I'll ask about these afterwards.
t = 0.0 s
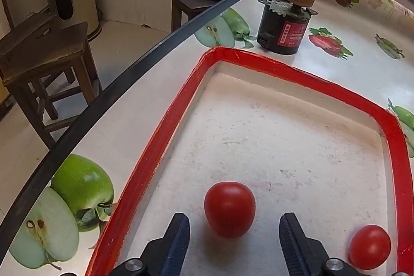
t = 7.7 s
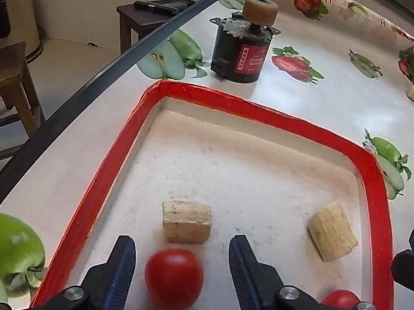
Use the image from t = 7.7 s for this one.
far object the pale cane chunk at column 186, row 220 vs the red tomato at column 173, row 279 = pale cane chunk
